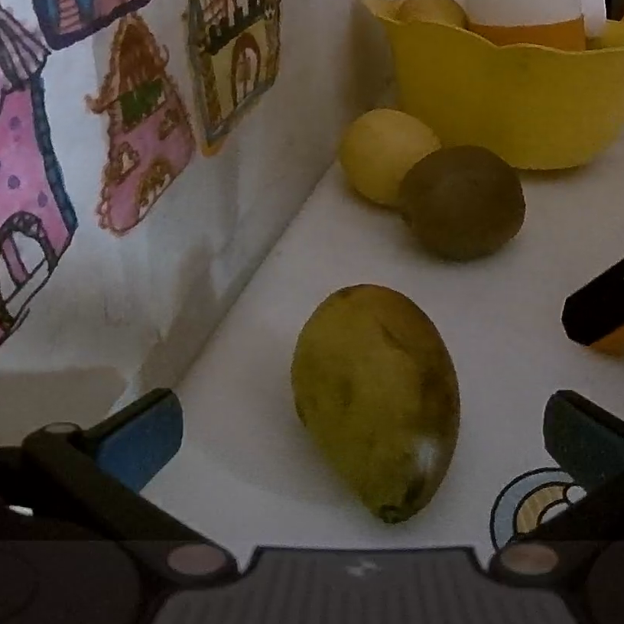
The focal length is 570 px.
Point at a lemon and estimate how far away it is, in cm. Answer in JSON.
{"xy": [387, 156], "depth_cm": 29.6}
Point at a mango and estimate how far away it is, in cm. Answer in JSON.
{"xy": [378, 401], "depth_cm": 15.1}
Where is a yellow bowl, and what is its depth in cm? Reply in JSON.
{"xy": [519, 95], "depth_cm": 30.3}
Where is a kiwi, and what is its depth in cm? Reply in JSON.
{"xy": [463, 202], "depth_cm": 26.0}
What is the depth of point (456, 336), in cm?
23.4
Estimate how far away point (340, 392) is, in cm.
15.4
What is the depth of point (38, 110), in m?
0.11
